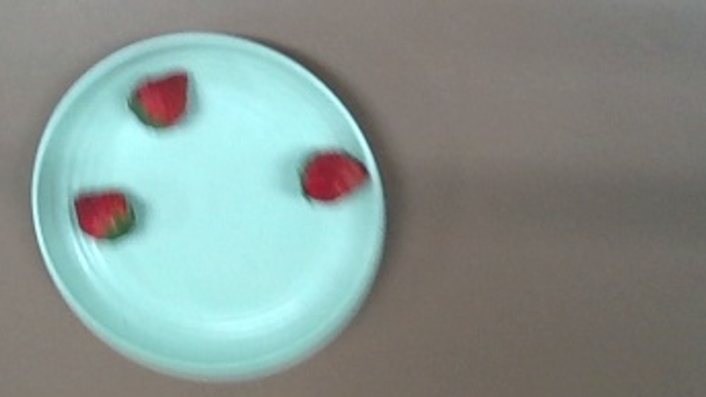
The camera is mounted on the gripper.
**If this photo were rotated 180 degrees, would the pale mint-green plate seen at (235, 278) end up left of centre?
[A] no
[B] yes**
[A]

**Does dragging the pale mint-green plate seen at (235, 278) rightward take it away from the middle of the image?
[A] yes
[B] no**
[B]

